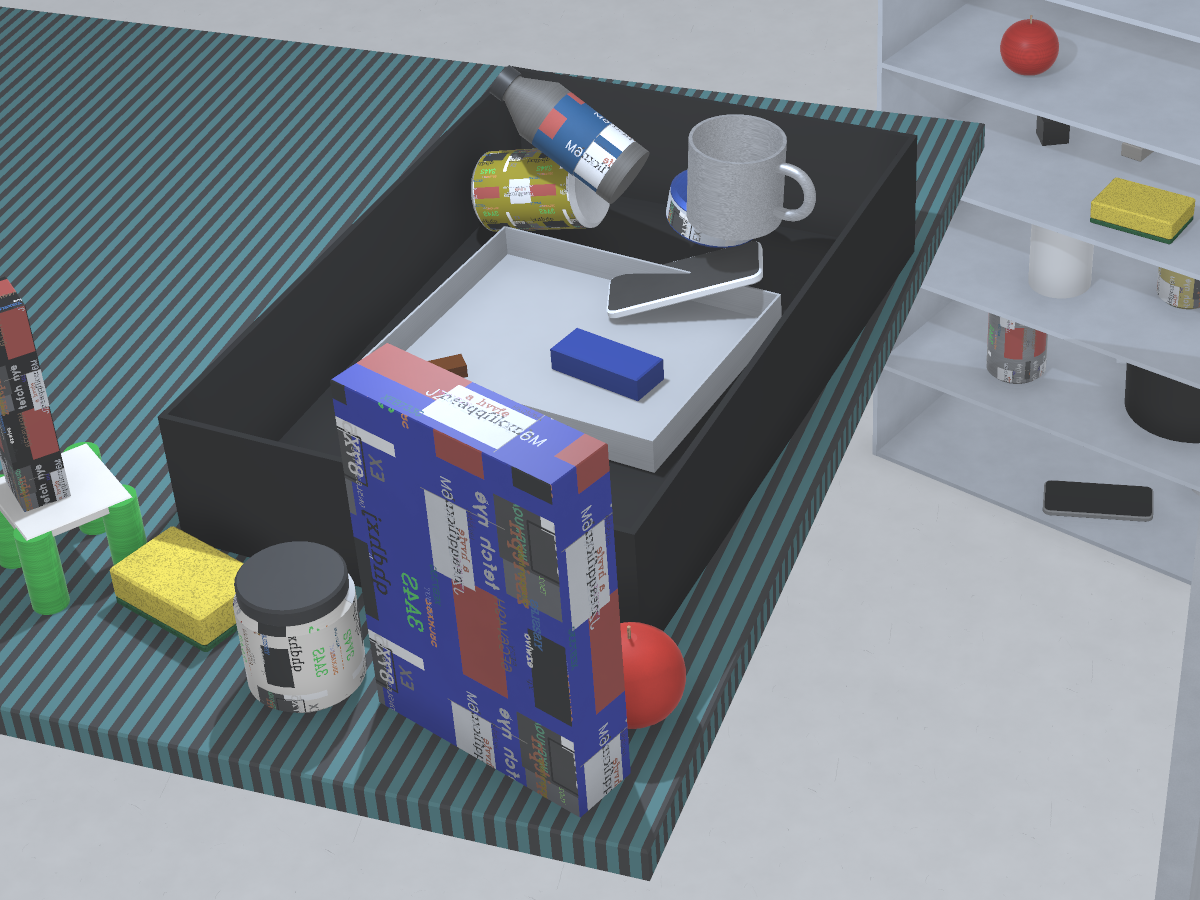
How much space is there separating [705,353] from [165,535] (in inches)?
19.51

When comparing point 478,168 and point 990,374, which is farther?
point 990,374

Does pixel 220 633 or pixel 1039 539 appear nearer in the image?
pixel 220 633

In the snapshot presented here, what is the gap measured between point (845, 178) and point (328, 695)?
73.7 centimetres

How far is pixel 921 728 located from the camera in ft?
9.386

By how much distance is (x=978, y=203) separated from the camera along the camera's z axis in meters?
2.952

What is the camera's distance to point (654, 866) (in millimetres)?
1618

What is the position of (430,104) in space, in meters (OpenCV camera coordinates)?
(-0.174, -0.354, 2.453)

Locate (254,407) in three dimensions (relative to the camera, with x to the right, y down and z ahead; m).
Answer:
(-0.280, -0.034, 1.943)

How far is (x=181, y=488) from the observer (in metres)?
1.862

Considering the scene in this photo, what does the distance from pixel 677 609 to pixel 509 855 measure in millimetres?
1014

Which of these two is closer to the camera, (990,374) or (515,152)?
(515,152)

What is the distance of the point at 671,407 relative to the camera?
1992 mm

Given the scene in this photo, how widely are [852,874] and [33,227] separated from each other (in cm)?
114.1

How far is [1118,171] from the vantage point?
9.802ft

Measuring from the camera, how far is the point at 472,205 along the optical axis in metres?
2.226

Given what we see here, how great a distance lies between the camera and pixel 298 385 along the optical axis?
2001 mm
